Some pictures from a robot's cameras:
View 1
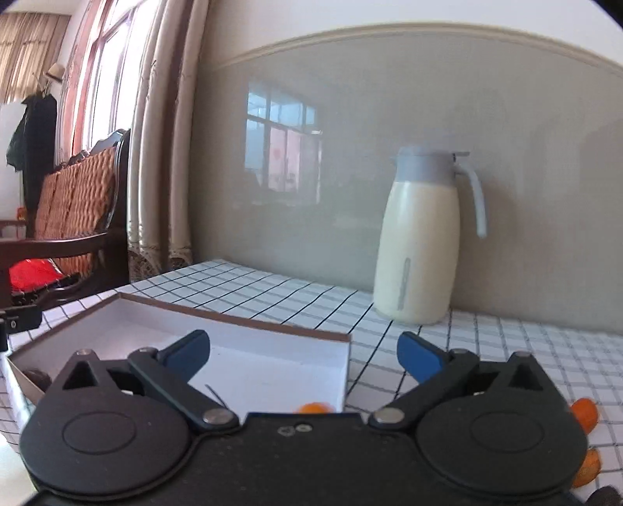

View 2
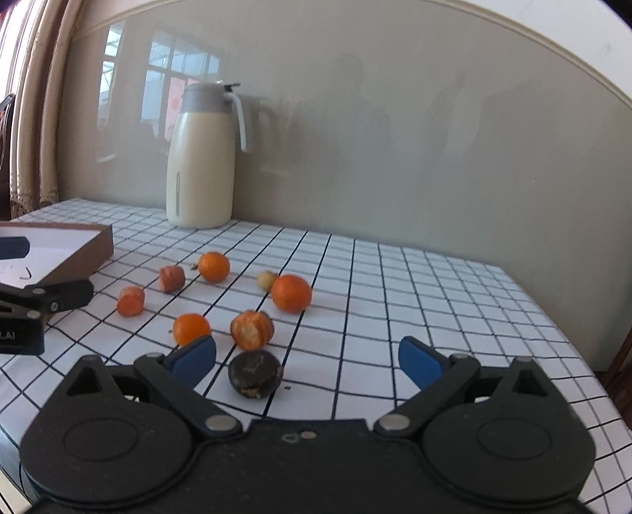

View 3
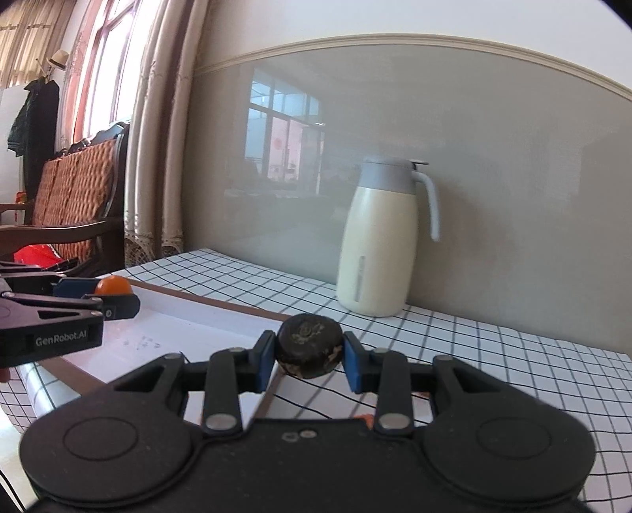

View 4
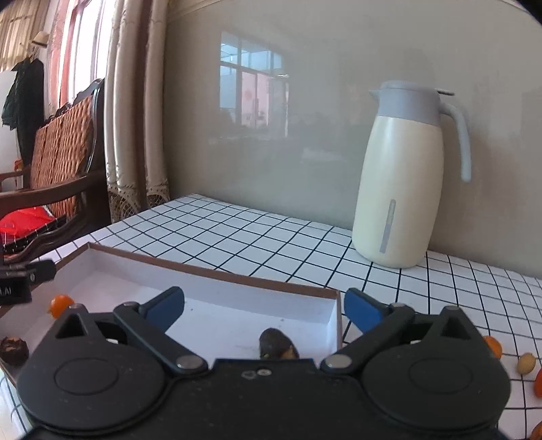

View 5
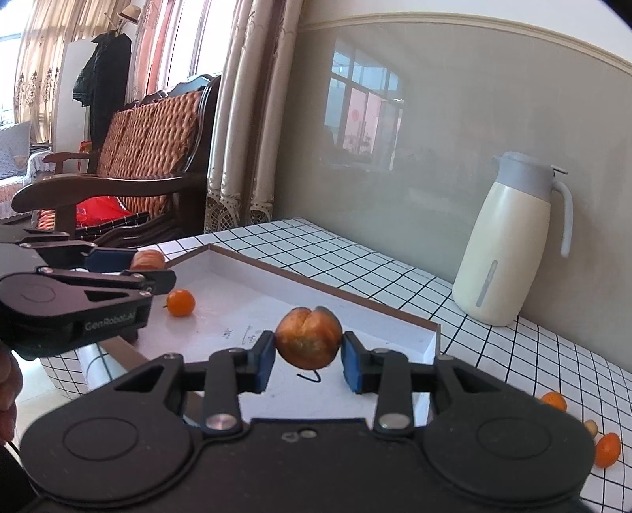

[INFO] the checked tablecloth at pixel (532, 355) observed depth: 34 centimeters
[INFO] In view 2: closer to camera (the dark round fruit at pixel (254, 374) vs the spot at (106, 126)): the dark round fruit at pixel (254, 374)
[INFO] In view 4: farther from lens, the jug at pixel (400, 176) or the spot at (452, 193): the spot at (452, 193)
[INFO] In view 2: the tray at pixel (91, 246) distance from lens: 31 centimeters
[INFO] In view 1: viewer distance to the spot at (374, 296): 48 centimeters
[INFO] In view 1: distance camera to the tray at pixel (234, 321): 33 centimeters
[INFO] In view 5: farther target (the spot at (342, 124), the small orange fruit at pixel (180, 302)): the spot at (342, 124)
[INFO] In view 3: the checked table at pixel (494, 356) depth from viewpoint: 39 centimeters
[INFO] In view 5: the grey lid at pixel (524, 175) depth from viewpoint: 33 centimeters
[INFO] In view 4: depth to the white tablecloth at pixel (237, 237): 43 centimeters
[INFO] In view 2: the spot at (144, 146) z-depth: 59 centimeters
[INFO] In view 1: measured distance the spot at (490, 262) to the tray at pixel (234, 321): 44 centimeters
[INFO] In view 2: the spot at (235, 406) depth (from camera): 19 centimeters
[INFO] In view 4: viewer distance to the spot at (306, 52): 40 centimeters
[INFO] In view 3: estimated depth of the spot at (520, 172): 42 centimeters
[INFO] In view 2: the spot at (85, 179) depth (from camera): 65 centimeters
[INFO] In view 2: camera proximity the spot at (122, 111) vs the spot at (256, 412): the spot at (256, 412)
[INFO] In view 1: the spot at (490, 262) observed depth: 45 centimeters
